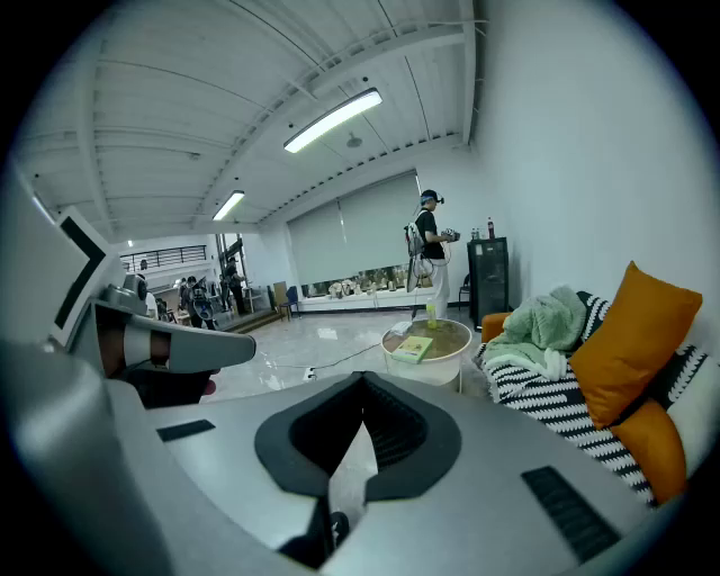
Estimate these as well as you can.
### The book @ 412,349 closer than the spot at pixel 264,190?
Yes.

